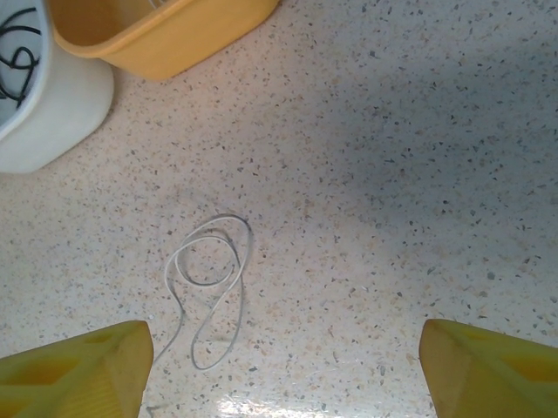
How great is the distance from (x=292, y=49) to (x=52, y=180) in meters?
0.235

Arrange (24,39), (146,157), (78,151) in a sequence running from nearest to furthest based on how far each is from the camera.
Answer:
(146,157) < (78,151) < (24,39)

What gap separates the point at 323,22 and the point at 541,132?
14.3 centimetres

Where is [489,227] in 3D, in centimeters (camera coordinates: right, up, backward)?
(10.9, -0.8, -17.7)

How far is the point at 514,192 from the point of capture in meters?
0.174

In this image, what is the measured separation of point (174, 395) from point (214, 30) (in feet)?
0.805

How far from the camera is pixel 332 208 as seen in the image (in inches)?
8.16

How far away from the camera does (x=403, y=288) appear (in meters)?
0.189

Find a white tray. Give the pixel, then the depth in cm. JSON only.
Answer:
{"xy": [52, 113], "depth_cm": 23.1}

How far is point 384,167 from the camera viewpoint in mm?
199

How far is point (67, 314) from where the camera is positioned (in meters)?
0.276

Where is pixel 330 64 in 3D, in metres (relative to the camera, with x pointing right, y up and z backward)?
(0.032, 0.095, -0.217)

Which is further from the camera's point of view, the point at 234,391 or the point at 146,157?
the point at 146,157

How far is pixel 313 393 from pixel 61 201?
0.837 feet

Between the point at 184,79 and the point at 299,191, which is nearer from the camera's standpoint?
the point at 299,191

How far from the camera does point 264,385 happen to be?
211 mm

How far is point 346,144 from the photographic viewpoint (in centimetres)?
20.8

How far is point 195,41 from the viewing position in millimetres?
220
